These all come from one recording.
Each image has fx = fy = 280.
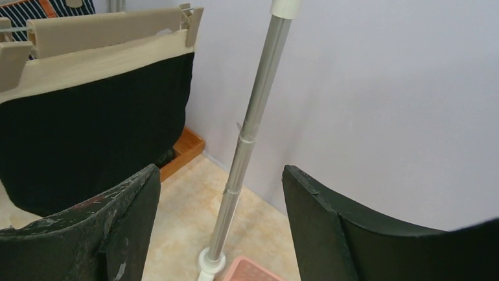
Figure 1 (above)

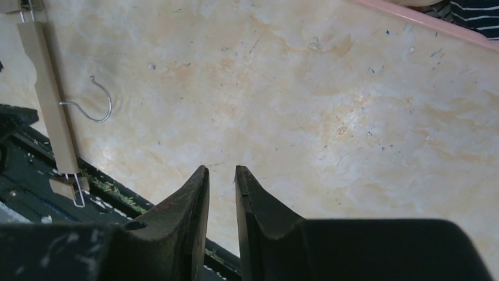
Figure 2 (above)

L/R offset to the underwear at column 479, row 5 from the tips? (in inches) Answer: 5.6 to the right
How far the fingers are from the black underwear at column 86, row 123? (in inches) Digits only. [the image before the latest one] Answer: 9.0
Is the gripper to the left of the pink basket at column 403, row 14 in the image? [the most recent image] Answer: Yes.
